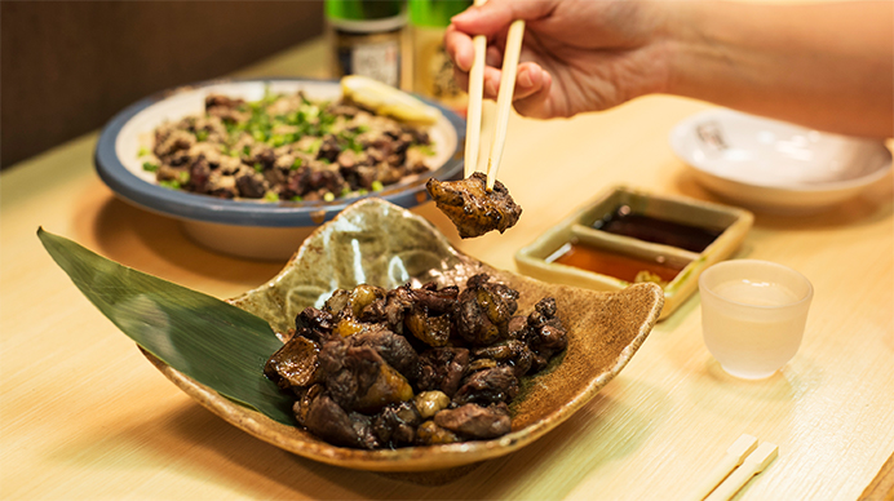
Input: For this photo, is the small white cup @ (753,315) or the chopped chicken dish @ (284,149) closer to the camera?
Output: the small white cup
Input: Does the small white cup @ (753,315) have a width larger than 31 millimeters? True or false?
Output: true
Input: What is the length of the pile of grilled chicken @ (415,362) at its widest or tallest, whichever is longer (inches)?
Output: 4.7 inches
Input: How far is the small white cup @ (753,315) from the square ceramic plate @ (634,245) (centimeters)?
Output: 11.2 centimeters
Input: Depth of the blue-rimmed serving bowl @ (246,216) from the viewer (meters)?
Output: 0.601 meters
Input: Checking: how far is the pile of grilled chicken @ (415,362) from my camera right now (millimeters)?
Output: 492 millimeters
